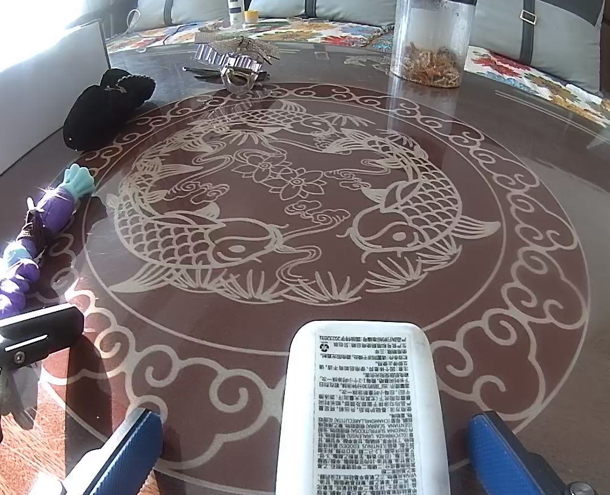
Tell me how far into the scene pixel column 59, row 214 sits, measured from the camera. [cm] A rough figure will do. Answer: Pixel column 59, row 214 appears at a camera distance of 17 centimetres.
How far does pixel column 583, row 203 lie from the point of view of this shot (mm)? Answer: Relative to the camera, pixel column 583, row 203 sits at a depth of 204 millimetres.
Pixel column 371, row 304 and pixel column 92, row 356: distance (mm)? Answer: Between pixel column 371, row 304 and pixel column 92, row 356, the distance is 117 millimetres.
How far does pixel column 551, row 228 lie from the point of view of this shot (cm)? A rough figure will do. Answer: The z-distance from the camera to pixel column 551, row 228 is 18 centimetres.
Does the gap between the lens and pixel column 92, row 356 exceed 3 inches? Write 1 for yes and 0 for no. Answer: 1
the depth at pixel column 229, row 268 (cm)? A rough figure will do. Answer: The depth of pixel column 229, row 268 is 16 centimetres.
